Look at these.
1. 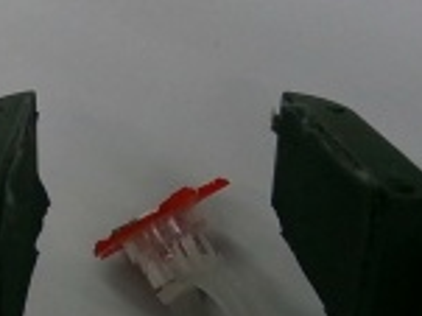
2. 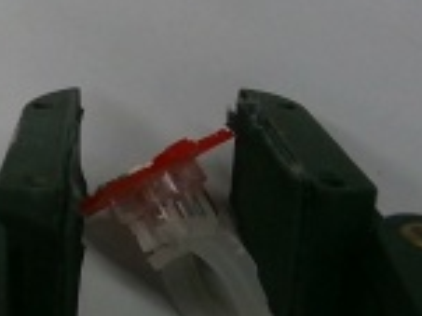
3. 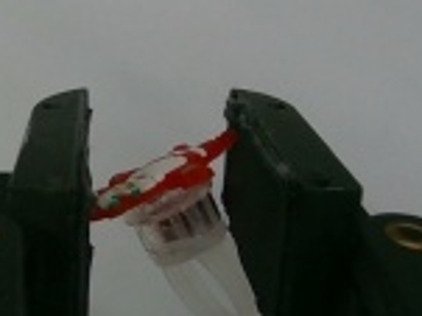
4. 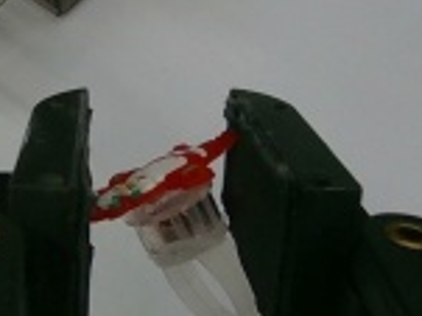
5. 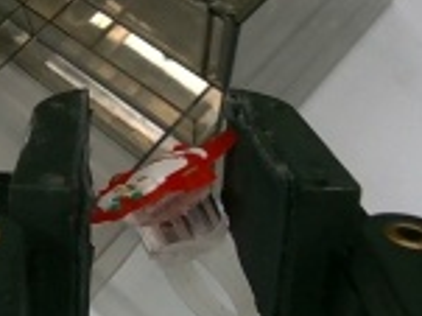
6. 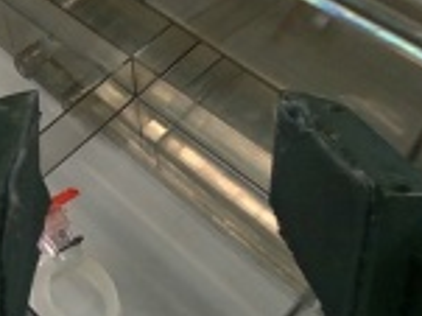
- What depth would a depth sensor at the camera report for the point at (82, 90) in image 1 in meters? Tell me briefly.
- Maybe 0.136 metres.
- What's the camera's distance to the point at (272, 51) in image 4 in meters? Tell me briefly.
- About 0.264 metres.
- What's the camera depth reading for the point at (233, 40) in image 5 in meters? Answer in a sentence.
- The point at (233, 40) in image 5 sits about 0.136 metres away.
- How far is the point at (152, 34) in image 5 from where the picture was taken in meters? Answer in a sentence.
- Its depth is about 0.157 metres.
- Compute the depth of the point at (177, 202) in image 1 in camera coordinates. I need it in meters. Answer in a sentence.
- That's 0.107 metres.
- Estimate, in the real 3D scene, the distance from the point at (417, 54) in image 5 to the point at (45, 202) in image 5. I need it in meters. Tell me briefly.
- Roughly 0.222 metres.
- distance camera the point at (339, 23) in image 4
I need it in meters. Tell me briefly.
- Close to 0.275 metres.
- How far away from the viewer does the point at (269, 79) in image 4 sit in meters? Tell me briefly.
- Estimated at 0.258 metres.
